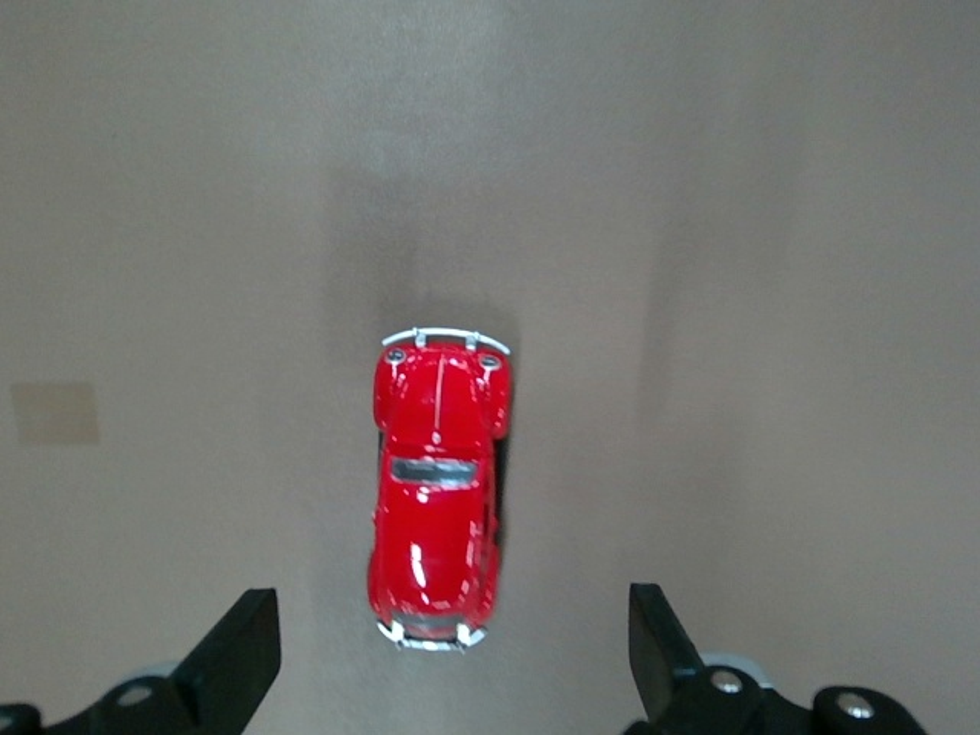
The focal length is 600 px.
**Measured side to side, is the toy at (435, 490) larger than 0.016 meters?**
Yes.

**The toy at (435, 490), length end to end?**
0.113 meters.

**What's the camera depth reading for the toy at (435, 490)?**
0.185 meters.

